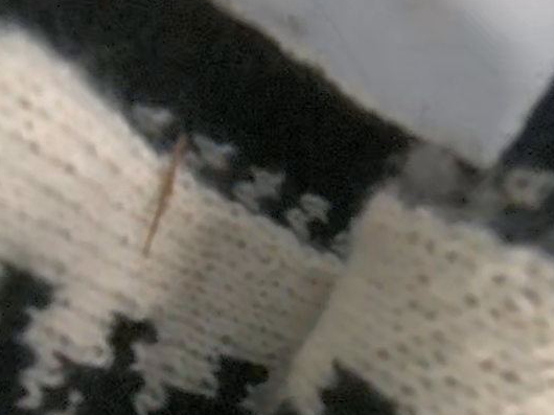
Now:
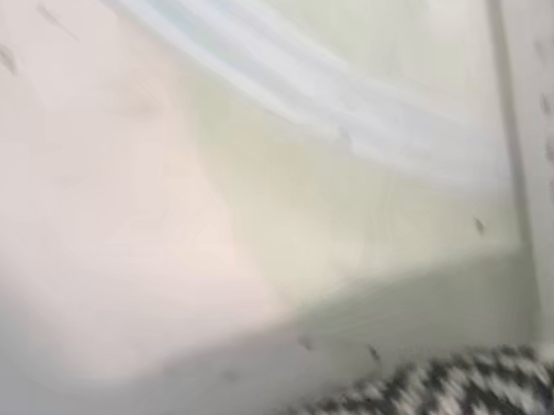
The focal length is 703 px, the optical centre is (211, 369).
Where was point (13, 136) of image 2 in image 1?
out of view
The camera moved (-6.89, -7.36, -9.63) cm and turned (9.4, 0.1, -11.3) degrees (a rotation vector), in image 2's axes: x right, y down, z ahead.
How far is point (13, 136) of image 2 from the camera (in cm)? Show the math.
Same point in image 1: out of view, so can't triangulate
Depth ≈ 12.8 cm
